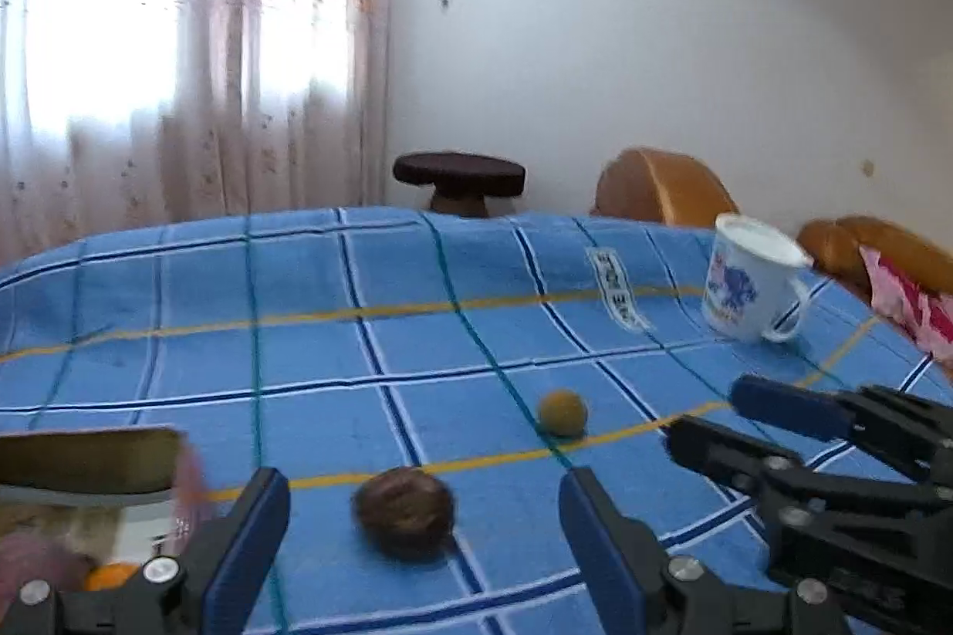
**Question:** After a vertical flip (top swapped with bottom), which half of the image would the part of the pink-sided tin tray at x=66, y=447 be in, left or right?
**Answer:** left

**Question:** Would the centre of the photo get closer to the pink-sided tin tray at x=66, y=447 if the pink-sided tin tray at x=66, y=447 were nudged slightly rightward?
**Answer:** yes

**Question:** Would shifting the dark brown round fruit at x=406, y=511 to the left, in the camera's view, reduce its clearance from the small yellow-green fruit at x=562, y=413?
**Answer:** no

